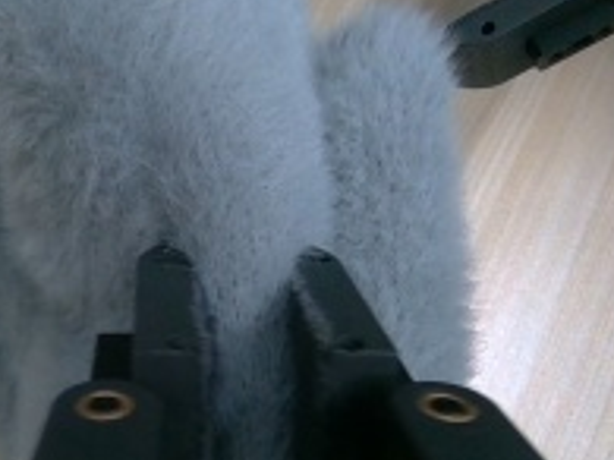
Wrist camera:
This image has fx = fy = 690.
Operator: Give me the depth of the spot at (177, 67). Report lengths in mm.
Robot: around 99 millimetres
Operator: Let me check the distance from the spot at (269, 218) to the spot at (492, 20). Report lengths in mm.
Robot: around 94 millimetres
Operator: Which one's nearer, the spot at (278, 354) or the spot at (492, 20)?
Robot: the spot at (278, 354)
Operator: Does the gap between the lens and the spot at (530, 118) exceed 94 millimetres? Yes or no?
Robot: yes
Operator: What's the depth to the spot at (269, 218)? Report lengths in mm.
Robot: around 98 millimetres
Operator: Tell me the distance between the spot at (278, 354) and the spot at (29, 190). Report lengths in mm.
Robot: around 49 millimetres
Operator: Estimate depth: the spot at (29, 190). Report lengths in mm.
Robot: around 107 millimetres
